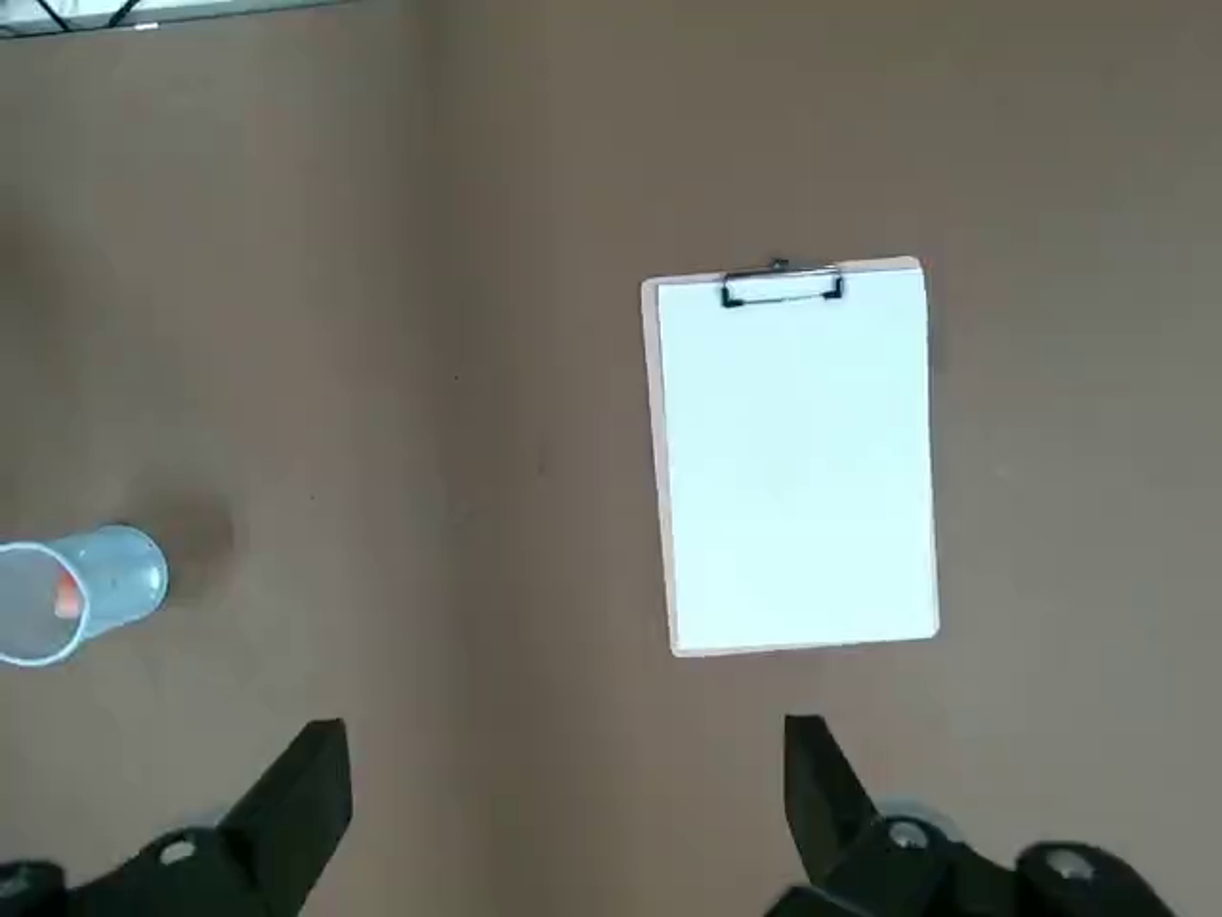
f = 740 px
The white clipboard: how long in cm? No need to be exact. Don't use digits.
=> Thirty-one centimetres.
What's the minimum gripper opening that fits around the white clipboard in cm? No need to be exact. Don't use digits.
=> Twenty-two centimetres.
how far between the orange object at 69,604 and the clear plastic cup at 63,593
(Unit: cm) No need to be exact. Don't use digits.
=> One centimetre.
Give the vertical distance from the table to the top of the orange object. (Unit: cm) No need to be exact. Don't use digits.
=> Seven centimetres.
